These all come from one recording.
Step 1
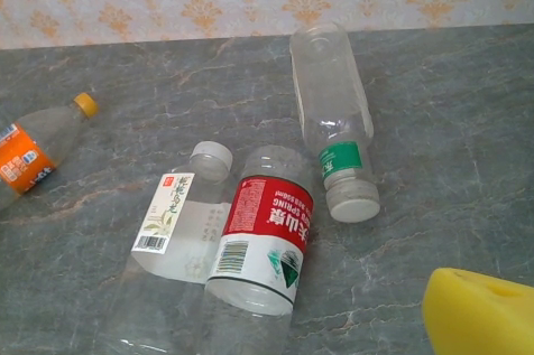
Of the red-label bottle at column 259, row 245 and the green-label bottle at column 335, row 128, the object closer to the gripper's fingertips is the red-label bottle.
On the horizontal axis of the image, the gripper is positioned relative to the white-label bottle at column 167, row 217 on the right.
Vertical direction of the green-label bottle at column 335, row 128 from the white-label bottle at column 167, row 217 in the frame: up
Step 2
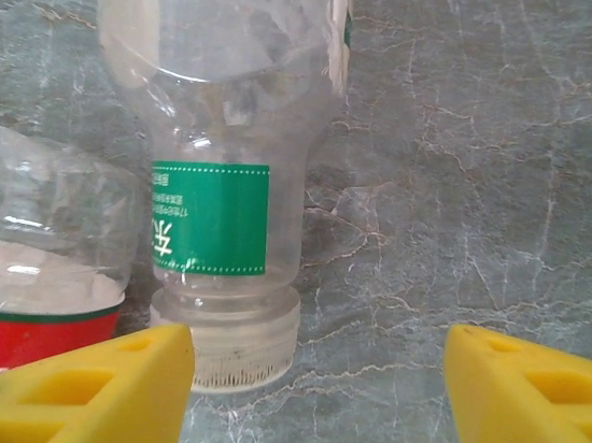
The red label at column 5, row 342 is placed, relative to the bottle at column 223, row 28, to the left in this shot.
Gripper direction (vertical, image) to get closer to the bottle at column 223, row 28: up.
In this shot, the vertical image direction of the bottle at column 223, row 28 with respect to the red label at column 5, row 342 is up.
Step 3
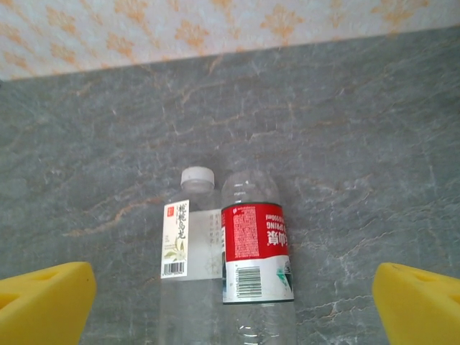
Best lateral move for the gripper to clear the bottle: left.
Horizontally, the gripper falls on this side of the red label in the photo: left
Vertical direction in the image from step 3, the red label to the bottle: down.
